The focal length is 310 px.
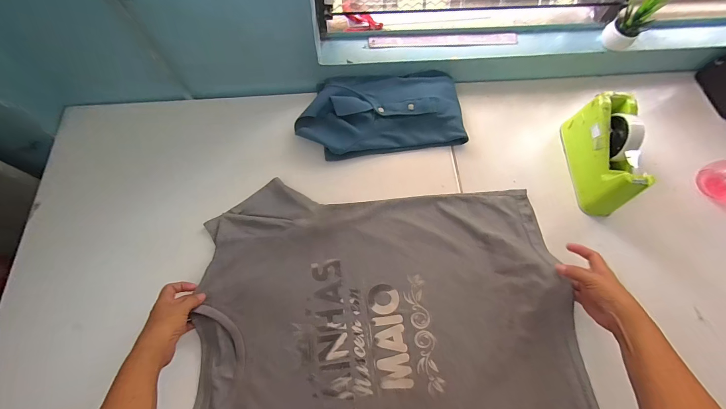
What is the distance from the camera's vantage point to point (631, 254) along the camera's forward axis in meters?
0.560

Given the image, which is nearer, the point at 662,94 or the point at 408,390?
the point at 408,390

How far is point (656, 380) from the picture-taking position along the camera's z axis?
0.343 metres

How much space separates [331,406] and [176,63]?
63.8 cm

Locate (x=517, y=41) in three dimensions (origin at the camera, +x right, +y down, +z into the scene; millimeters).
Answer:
(319, -336, 639)

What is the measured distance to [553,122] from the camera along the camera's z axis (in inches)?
24.20

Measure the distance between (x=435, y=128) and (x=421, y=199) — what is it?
0.492 feet

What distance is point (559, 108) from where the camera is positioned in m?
0.622

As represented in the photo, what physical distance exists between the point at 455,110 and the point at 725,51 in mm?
577

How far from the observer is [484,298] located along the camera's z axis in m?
0.515

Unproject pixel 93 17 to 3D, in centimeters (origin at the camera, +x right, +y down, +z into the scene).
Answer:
(-42.1, -29.3, 48.5)

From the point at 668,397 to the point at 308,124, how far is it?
61.3 cm

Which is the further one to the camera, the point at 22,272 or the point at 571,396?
the point at 22,272

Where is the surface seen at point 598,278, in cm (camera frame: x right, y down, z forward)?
(34.0, 10.7, 44.8)

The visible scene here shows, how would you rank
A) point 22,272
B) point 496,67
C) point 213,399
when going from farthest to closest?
1. point 496,67
2. point 22,272
3. point 213,399

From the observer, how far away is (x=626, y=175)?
1.626 ft

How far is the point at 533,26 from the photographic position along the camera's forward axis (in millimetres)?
652

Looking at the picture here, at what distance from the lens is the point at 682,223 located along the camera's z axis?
574 millimetres

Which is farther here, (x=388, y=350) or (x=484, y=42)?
(x=484, y=42)

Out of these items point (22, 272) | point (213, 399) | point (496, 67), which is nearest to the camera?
point (213, 399)

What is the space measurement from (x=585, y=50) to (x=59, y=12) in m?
0.948

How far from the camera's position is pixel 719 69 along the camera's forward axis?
2.111 feet

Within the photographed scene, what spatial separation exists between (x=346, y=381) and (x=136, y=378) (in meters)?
0.269
